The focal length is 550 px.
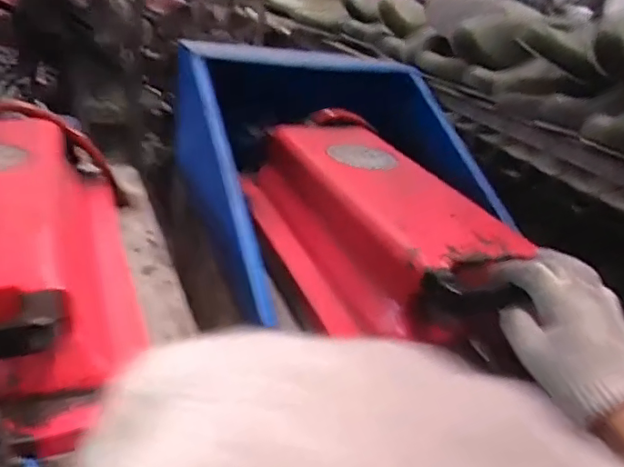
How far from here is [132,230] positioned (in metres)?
0.770

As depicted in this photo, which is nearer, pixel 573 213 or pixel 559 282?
pixel 559 282

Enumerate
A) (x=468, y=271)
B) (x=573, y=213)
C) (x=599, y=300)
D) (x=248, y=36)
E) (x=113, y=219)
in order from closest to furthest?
(x=599, y=300) < (x=468, y=271) < (x=113, y=219) < (x=573, y=213) < (x=248, y=36)

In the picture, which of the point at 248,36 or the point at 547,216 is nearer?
the point at 547,216

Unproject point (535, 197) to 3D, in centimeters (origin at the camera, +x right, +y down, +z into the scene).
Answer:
(54.3, -8.7, 133.8)

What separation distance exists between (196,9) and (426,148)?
1.393 m

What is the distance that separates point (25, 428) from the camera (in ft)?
1.312

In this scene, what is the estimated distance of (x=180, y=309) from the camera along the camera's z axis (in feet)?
2.026

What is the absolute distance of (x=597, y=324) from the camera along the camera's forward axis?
0.438 metres

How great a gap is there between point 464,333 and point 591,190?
2.020ft

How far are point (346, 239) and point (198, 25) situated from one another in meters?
1.635

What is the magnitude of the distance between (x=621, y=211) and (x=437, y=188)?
0.470 metres

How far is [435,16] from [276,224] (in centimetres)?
53.5

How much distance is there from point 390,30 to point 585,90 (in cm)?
45.8

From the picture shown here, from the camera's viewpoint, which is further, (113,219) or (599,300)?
(113,219)

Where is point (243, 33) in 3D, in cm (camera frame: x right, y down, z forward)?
(-27.4, -79.9, 219.2)

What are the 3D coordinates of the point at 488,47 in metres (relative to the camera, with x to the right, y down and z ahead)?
(0.274, -0.290, 0.857)

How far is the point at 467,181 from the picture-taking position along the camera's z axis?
2.700 feet

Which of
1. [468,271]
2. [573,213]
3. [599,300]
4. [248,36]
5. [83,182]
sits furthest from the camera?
[248,36]

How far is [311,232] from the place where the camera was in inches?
26.42

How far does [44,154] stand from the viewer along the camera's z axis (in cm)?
62.0

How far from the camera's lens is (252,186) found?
80.9 cm

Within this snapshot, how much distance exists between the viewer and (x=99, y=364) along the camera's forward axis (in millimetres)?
424
